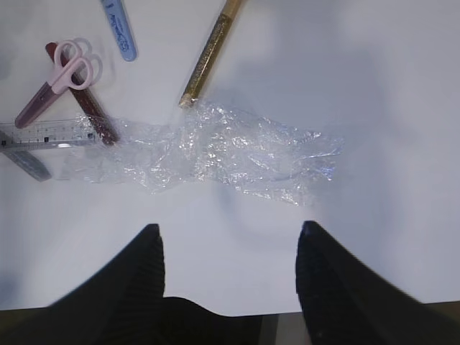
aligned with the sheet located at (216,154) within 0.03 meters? no
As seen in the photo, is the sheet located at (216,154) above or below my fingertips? In the photo, the sheet located at (216,154) is above the fingertips.
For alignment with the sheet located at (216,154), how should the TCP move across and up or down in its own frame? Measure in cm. The gripper should go 0.8 centimeters to the left and 7.0 centimeters down.
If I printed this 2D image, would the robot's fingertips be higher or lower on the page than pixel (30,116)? In the 2D image, the robot's fingertips appear lower than pixel (30,116).
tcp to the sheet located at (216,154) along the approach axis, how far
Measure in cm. Roughly 22.8 centimeters ahead of the tips.
